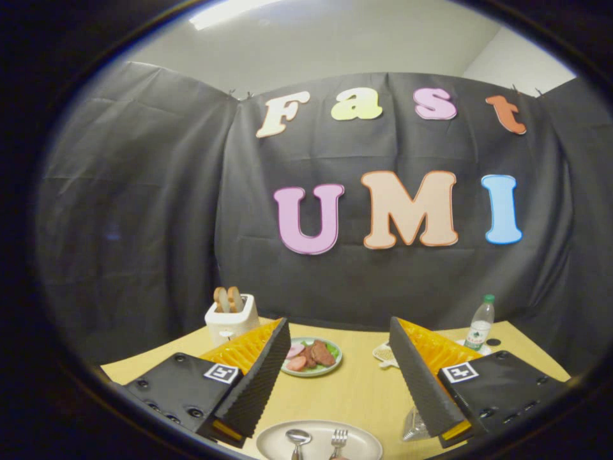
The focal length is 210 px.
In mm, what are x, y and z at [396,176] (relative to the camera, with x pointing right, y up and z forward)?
(299, 217, 647)

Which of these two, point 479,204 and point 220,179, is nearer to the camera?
point 479,204

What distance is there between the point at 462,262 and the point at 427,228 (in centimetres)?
18.8

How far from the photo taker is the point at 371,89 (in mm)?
686

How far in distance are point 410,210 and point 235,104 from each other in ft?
3.818

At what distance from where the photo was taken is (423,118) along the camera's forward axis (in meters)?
0.597

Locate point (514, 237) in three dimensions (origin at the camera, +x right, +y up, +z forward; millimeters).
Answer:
(709, -20, 451)

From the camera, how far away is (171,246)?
2.588 ft

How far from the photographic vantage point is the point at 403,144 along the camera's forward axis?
0.634 meters

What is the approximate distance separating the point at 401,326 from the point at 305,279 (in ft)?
2.249

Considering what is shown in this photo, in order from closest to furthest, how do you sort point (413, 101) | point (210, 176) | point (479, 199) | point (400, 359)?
1. point (400, 359)
2. point (479, 199)
3. point (413, 101)
4. point (210, 176)

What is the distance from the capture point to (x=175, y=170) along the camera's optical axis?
785mm

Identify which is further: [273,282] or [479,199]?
[273,282]

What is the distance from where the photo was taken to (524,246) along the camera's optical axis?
431 mm

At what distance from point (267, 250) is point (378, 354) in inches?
23.66

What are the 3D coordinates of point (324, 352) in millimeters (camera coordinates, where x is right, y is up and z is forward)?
(34, -388, 484)

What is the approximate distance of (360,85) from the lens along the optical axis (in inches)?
27.36

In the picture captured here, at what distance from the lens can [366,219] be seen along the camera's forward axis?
0.687 metres

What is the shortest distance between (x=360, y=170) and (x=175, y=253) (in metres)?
0.864

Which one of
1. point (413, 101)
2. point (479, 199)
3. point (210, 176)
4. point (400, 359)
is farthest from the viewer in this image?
point (210, 176)

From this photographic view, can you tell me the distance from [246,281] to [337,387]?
65.9 cm

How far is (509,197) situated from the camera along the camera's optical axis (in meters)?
0.461

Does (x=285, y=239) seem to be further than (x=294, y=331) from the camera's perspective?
Yes
